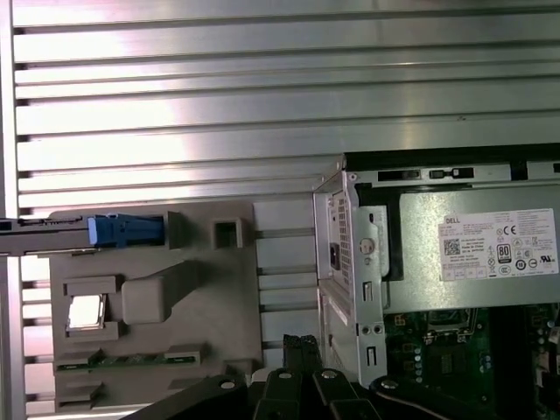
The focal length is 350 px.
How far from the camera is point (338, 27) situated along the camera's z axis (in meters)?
0.384

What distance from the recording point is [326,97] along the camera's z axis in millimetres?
381

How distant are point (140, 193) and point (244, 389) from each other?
1.020ft

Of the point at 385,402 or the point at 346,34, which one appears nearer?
the point at 385,402

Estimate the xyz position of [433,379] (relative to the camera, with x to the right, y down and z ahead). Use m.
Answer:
(0.160, 0.173, 0.357)

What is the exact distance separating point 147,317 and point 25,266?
23.5 cm

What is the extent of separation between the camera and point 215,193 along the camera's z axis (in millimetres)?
376

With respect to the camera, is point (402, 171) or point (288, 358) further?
point (402, 171)

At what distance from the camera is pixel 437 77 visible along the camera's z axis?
1.264 ft

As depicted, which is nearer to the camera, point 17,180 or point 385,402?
point 385,402

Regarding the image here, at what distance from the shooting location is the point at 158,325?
1.194 ft

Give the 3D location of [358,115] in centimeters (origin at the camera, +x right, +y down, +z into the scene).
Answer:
(8.6, -10.9, 38.2)

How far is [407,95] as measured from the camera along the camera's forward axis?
0.384 meters

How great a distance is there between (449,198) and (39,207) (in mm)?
399

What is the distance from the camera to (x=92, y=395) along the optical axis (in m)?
0.343

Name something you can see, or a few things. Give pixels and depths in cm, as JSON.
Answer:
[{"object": "disk", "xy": [60, 235], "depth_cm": 21.9}]

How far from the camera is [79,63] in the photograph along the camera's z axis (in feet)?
1.237

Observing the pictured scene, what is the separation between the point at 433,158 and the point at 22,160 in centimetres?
40.9
